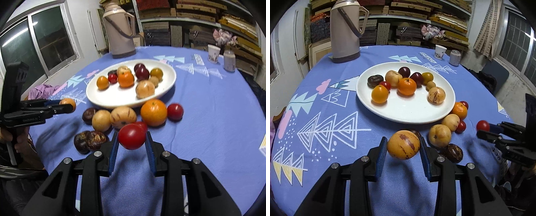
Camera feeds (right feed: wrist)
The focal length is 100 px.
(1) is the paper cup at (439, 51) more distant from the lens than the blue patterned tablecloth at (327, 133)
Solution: Yep
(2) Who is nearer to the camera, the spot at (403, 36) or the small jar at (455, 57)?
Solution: The small jar at (455, 57)
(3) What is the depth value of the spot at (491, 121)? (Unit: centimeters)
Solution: 25.1 centimeters
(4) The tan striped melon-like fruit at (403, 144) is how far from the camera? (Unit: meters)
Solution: 0.101 meters
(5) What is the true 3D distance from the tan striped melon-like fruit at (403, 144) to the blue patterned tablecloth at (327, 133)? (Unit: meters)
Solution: 0.169 meters
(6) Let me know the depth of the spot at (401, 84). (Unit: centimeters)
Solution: 24.0 centimeters
